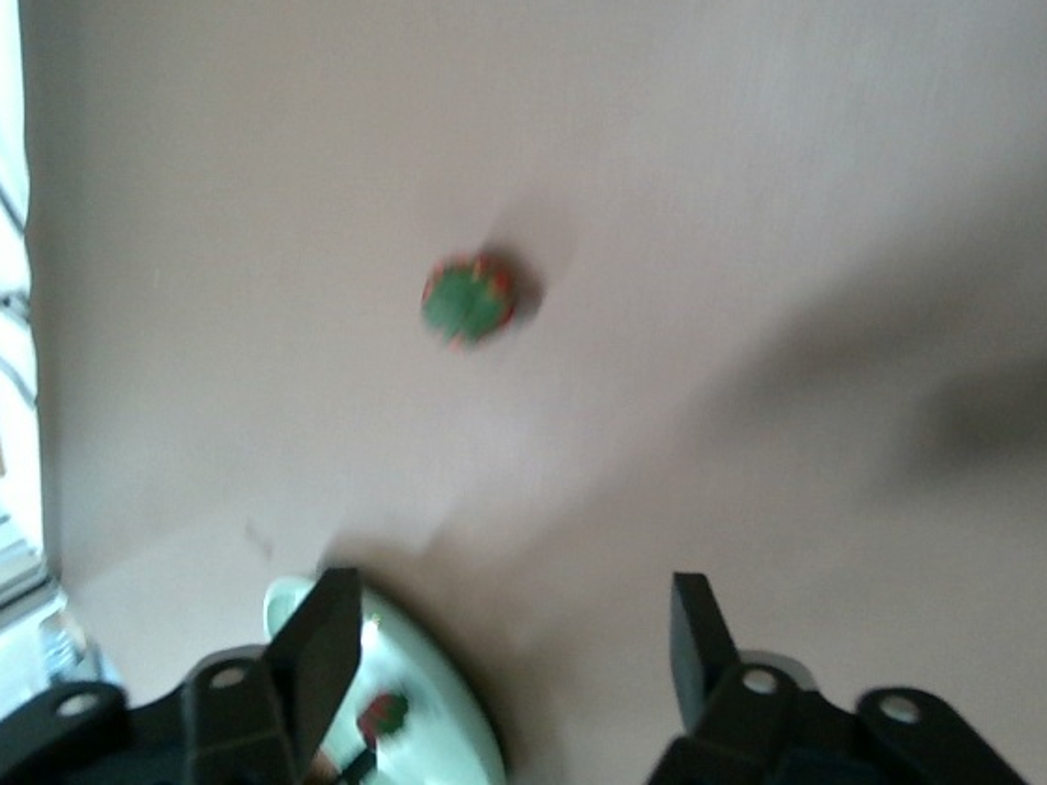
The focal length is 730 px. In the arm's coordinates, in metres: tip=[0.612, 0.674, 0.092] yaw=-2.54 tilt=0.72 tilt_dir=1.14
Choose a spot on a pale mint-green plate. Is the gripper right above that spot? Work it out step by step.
Pale mint-green plate: at (444, 746)
Where the gripper would land: (705, 423)
Offset right in the image ≈ -0.124 m
Offset up in the image ≈ -0.244 m
Image right, in the arm's axes = (cos(yaw), sin(yaw)) = (cos(-2.54), sin(-2.54)) = (-0.824, -0.566)
Image up, in the arm's axes = (-sin(yaw), cos(yaw)) = (0.566, -0.824)
Move = offset right × image right + offset up × image up = -0.124 × (-0.824, -0.566) + (-0.244) × (0.566, -0.824) = (-0.036, 0.271) m
Goal = tip + move = (0.612, 0.674) + (-0.036, 0.271) = (0.576, 0.945) m
Distance to move = √((-0.036)² + 0.271²) = 0.273 m
Lined up (within 0.02 m)? 0.273 ≥ 0.02, so no
